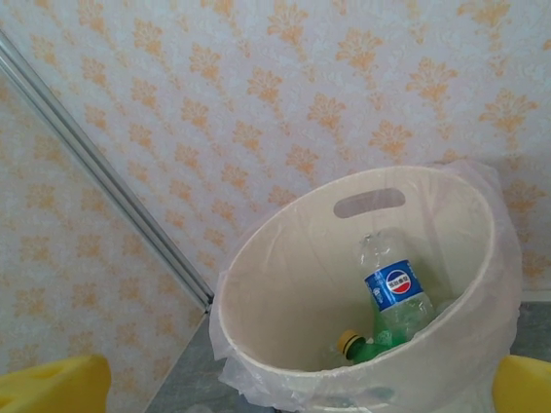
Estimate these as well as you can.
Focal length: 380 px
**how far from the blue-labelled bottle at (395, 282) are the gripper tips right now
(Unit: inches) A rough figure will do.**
14

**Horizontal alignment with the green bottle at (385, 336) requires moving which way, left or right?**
right

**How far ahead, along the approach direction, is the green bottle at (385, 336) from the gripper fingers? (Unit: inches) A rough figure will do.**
11

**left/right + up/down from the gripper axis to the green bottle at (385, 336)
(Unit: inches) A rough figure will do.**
4 right and 9 down

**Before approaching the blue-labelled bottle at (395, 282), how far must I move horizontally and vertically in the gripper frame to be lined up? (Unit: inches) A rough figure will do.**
4 right and 7 down

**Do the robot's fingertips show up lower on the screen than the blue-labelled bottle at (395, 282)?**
yes

